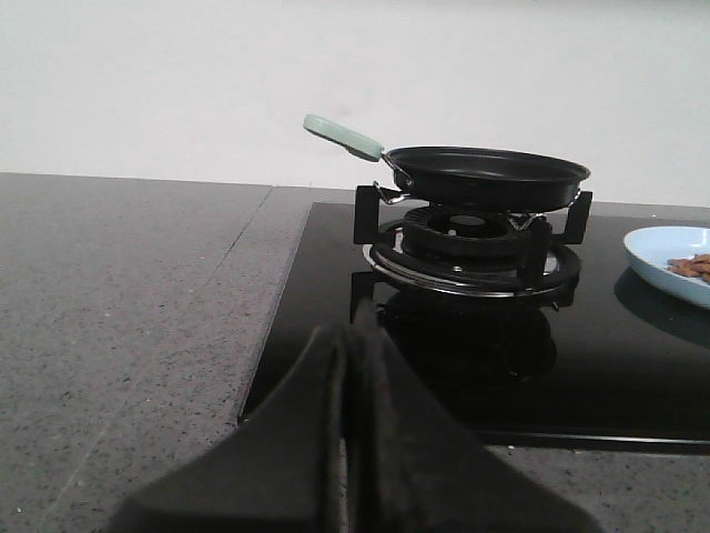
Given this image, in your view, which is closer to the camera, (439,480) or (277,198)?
(439,480)

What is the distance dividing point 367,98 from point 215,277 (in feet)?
1.224

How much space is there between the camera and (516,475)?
6.6 centimetres

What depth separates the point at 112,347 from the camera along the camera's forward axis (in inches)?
12.74

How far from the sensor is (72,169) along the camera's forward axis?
2.421 ft

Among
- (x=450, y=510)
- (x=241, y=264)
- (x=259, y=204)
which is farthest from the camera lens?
(x=259, y=204)

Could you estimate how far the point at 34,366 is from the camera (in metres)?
0.300

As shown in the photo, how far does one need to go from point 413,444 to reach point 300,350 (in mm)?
251

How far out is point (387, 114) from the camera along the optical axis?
28.16 inches

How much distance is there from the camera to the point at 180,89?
2.307 feet

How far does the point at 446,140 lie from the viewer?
726 millimetres

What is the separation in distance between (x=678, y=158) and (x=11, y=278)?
2.539 feet

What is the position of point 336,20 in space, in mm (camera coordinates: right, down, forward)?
(-24, -274, 677)

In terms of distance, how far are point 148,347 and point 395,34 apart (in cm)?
51.1

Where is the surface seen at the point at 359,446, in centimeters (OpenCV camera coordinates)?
(0.1, 3.6, 9.7)

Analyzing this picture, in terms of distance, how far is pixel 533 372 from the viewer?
0.308 m

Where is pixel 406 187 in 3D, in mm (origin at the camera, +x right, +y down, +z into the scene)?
(40, -43, 426)

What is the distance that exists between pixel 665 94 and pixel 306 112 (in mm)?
463

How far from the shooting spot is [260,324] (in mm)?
357

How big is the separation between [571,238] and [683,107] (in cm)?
35.0

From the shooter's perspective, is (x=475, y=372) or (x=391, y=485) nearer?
(x=391, y=485)

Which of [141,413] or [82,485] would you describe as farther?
[141,413]

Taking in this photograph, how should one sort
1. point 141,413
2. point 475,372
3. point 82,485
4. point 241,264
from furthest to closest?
point 241,264, point 475,372, point 141,413, point 82,485
